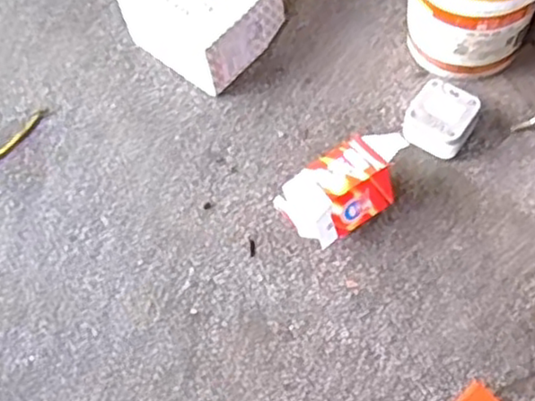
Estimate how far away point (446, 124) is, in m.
0.797
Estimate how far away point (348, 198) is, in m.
0.748
